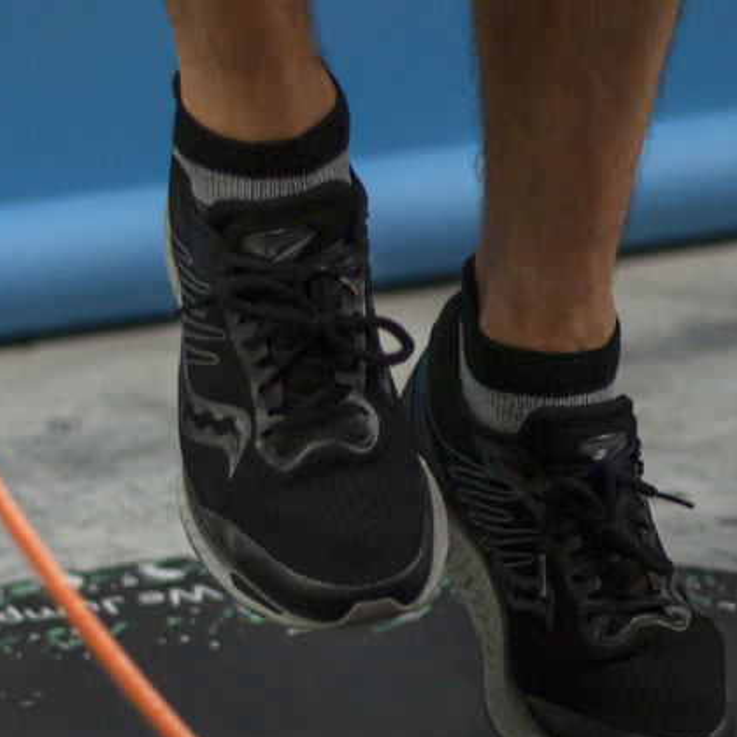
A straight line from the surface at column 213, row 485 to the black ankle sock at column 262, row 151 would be 0.15 metres long.
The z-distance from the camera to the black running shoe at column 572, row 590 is 1.36 metres.
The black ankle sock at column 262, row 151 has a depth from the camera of 1.32 metres.
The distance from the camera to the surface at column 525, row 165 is 1.38 metres.
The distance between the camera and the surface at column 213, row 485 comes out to 1.35 metres.
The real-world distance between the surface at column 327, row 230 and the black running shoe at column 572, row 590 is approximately 0.19 metres.
